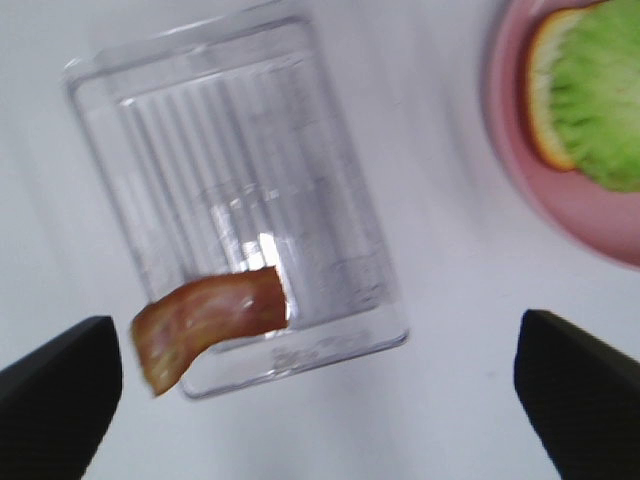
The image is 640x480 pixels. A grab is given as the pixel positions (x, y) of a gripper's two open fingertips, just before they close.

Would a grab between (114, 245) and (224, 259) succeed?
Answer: No

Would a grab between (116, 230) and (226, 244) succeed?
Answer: No

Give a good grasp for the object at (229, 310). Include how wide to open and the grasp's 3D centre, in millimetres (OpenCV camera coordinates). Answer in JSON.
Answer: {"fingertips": [[124, 336], [201, 359]], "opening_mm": 44, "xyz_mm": [-86, 72, 275]}

